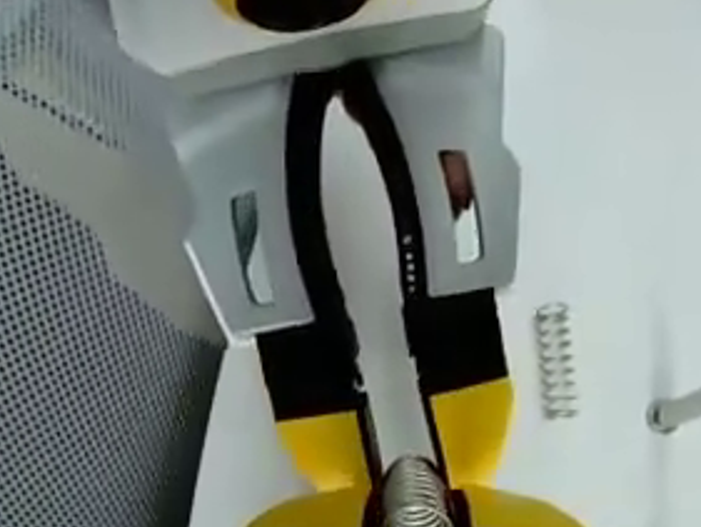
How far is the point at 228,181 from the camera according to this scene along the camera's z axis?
0.119 m

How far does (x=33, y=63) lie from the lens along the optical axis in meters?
0.174

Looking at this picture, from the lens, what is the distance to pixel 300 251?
122 mm

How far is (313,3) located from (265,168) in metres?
0.050

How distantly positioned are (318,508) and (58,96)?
0.189m

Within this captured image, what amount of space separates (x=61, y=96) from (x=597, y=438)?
275 mm

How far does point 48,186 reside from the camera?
19.1 cm

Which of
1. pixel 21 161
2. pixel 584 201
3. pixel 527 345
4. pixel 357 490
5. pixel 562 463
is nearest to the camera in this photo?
pixel 357 490

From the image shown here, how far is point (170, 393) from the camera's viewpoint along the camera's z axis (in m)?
0.248

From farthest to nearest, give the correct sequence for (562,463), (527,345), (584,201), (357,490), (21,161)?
1. (584,201)
2. (527,345)
3. (562,463)
4. (21,161)
5. (357,490)

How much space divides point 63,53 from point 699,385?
32.6 centimetres

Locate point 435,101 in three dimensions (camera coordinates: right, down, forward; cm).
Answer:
(1.9, -3.6, 11.4)

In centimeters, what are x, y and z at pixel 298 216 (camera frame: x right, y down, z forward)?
(-1.2, -1.1, 12.2)

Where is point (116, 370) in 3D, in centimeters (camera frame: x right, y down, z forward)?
(-10.7, 4.8, 22.1)

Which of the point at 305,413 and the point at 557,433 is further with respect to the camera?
the point at 557,433

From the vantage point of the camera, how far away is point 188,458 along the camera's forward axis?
25.4cm

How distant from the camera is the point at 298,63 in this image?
0.109 meters

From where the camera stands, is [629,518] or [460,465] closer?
[460,465]

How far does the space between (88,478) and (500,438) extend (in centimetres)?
18.1

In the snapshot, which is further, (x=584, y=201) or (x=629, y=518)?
(x=584, y=201)

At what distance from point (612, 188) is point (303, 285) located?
214mm

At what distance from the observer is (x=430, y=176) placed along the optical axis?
118mm

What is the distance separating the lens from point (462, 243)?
4.80 inches
